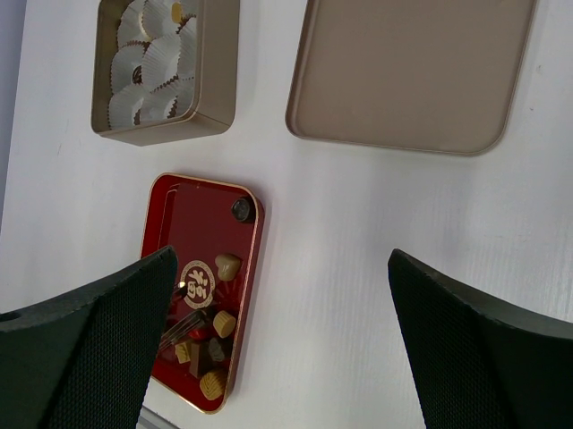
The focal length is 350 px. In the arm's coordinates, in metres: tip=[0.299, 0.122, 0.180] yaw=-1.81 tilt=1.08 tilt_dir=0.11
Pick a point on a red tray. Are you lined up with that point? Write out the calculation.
Red tray: at (190, 216)
Going straight down, the gripper lands at: (391, 255)
Error right in the image ~ -0.233 m
Error up in the image ~ 0.042 m
Image right, in the arm's axes = (cos(yaw), sin(yaw)) = (cos(-1.81), sin(-1.81)) = (-0.237, -0.972)
Image up, in the arm's axes = (-sin(yaw), cos(yaw)) = (0.972, -0.237)
Move = error right * image right + error up * image up = -0.233 * (-0.237, -0.972) + 0.042 * (0.972, -0.237) = (0.096, 0.217) m
New position = tip + move = (0.299, 0.122) + (0.096, 0.217) = (0.395, 0.339) m
Distance to move = sqrt(0.096**2 + 0.217**2) = 0.237 m
Lined up (within 0.02 m)? 0.237 >= 0.02, so no
